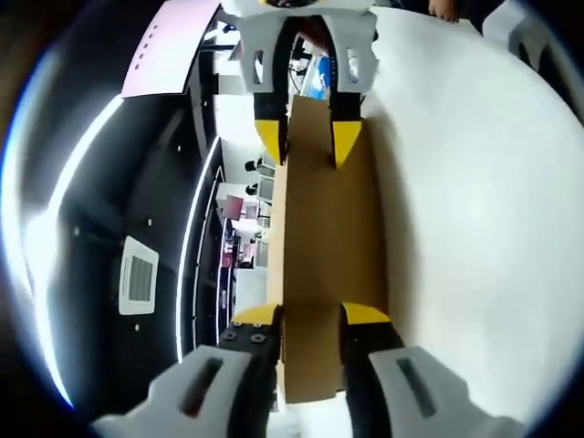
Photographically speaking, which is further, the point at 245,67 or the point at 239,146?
the point at 239,146

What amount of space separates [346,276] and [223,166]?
556.0 cm

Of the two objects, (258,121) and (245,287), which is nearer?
(258,121)

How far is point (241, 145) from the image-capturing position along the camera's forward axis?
4630 mm

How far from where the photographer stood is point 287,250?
12.5cm

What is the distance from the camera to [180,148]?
3050 millimetres

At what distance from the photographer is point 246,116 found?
3942 mm

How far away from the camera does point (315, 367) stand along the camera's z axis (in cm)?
10.9

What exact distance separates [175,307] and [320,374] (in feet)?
14.21

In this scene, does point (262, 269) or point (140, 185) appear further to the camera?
point (140, 185)

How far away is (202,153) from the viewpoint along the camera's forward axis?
3.93m

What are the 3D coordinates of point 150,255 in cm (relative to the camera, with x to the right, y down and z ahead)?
(-225.7, 50.4, 213.4)

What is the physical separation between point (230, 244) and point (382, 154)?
365.5 centimetres

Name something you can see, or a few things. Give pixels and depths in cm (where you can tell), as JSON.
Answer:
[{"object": "white table", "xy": [474, 210]}, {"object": "brown cardboard shoe box lid", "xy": [324, 228], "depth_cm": 14.0}]

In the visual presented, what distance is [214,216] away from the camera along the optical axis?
15.670ft

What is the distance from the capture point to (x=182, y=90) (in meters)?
0.51

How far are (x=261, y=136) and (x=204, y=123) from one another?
4.73 metres

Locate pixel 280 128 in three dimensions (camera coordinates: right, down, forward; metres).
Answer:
(-0.018, -0.073, 0.137)
